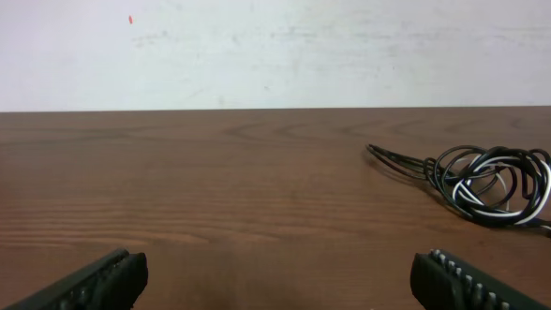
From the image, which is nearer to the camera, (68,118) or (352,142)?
(352,142)

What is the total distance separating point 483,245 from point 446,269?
29.7cm

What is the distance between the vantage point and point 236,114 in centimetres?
59.8

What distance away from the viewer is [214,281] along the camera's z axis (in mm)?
279

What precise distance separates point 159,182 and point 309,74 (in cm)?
34.5

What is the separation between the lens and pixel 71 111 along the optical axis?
1.985ft

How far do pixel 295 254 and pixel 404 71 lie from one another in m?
0.458

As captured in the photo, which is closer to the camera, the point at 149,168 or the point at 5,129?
the point at 149,168

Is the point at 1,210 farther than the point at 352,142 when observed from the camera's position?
No

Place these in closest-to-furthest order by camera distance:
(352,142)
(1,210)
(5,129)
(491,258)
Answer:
(491,258) < (1,210) < (352,142) < (5,129)

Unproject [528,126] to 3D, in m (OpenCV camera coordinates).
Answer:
(0.478, -0.053, 0.559)

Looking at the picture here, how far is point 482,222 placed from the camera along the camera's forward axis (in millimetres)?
338

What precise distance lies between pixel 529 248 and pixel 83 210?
49.9 cm

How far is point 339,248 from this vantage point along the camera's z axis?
312mm

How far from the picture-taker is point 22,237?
0.325 metres

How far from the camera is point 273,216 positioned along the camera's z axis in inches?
13.89

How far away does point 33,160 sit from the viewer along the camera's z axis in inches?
17.89

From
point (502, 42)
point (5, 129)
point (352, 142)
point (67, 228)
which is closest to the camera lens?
point (67, 228)

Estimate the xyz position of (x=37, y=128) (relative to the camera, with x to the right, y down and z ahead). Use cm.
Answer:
(-42.0, -4.6, 54.1)

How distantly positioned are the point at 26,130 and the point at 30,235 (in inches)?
11.65

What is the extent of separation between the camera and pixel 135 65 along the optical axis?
56.7cm

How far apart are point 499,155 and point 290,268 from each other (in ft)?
0.862

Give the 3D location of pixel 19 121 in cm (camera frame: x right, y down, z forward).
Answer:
(-47.2, -6.2, 56.6)
